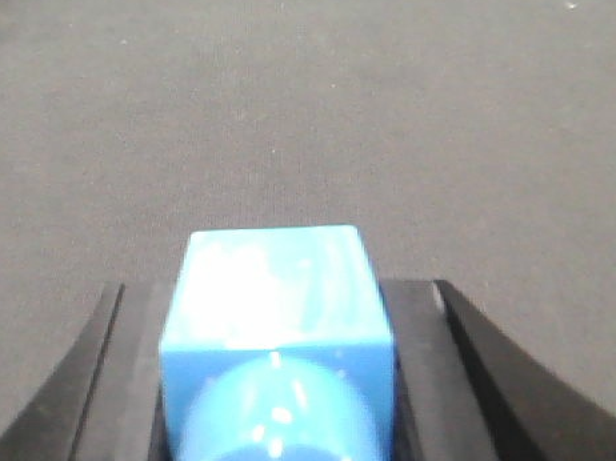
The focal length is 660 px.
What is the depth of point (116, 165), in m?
0.519
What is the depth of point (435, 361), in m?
0.095
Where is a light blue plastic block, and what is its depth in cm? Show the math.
Position in the image: (282, 300)
Opposite edges: (162, 359), (394, 359)
Size in the image = 394 − 162 = 232 px
Actual size ≈ 3.1 cm
Distance from the camera = focal length × actual size ÷ size in the image = 660 × 3.1 ÷ 232 = 8.8 cm
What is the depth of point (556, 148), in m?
0.512
